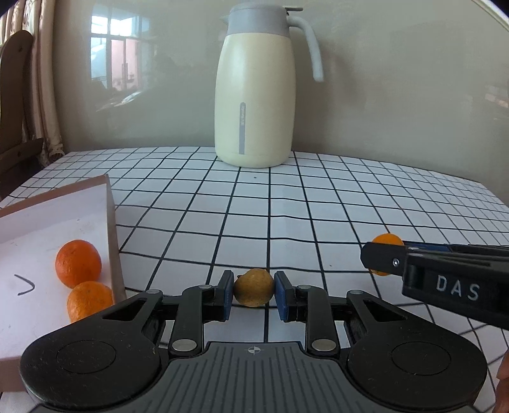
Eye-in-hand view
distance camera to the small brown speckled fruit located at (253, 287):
13.2 cm
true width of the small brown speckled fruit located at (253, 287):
2.5 cm
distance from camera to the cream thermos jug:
30.0 cm
